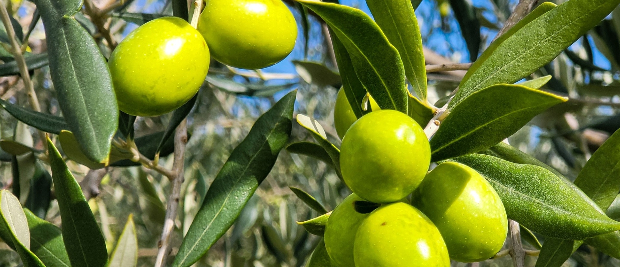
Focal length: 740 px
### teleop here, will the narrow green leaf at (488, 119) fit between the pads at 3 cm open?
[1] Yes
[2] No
1

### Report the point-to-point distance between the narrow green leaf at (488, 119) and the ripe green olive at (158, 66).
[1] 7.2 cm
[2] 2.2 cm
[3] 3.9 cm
1

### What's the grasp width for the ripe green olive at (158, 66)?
2.0 cm.

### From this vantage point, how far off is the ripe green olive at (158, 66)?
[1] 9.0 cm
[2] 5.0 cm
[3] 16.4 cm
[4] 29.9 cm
3

